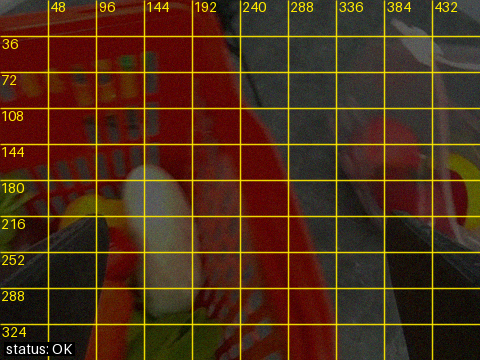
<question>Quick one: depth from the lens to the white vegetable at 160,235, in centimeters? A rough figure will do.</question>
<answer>About 36 cm</answer>
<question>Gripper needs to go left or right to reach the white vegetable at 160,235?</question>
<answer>Left</answer>
